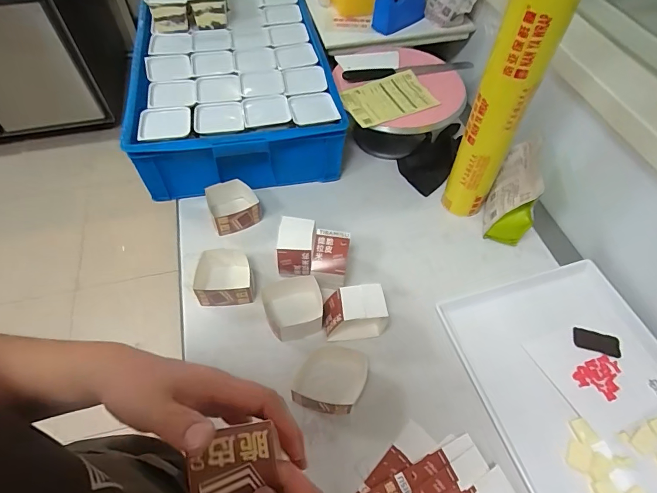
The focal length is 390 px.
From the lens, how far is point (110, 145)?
2.199 m

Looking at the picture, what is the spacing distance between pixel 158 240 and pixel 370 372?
1.711 metres

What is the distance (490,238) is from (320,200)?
0.357 meters

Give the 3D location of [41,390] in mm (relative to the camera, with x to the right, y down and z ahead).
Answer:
(-213, 107, 291)

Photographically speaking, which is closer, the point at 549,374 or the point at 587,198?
the point at 549,374

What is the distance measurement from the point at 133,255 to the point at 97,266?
0.197 m

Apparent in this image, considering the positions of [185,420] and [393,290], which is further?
[393,290]

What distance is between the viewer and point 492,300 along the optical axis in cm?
69.8

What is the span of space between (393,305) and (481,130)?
1.098ft

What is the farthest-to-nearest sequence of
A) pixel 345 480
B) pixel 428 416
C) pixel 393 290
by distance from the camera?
pixel 393 290, pixel 428 416, pixel 345 480

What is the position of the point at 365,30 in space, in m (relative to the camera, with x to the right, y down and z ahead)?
(0.089, -0.526, 0.956)

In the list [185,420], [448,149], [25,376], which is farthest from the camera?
[448,149]

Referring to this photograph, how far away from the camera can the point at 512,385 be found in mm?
623

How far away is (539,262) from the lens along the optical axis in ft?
2.453

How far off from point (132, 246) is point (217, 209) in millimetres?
1446

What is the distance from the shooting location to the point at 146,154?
2.299ft

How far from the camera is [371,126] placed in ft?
2.522

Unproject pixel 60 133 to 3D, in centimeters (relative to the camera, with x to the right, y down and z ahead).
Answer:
(-149.7, -63.3, 219.2)

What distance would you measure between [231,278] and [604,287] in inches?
27.32

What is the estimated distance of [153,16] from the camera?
879 mm

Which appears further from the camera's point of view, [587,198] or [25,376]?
[587,198]

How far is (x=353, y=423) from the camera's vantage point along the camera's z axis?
1.977ft

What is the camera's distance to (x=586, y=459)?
0.558m
